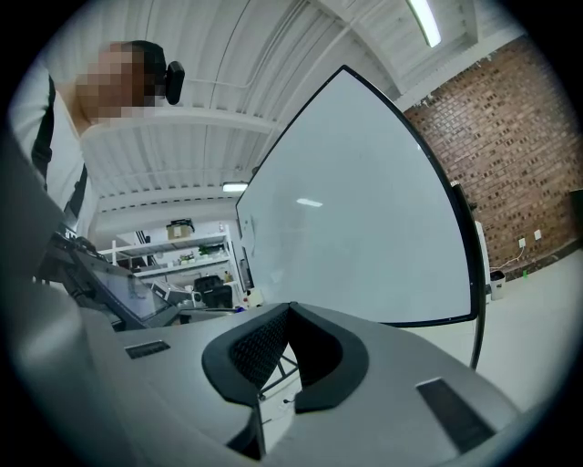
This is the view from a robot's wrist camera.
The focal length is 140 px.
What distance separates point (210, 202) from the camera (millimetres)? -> 3418 mm.
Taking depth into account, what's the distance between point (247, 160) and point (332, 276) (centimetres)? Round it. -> 288 cm.
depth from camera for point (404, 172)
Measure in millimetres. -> 319 mm.
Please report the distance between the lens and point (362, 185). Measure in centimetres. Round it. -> 43 cm.
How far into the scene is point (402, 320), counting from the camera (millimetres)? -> 338 mm.
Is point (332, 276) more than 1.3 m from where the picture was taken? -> No.
